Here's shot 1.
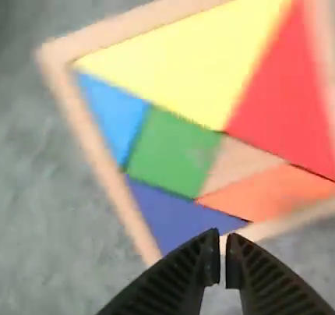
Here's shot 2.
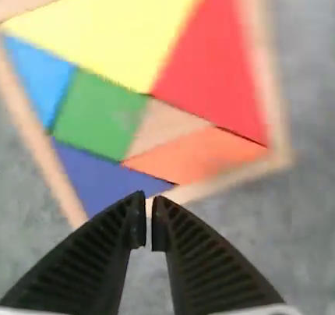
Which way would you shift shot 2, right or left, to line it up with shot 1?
Right.
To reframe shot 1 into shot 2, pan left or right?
Right.
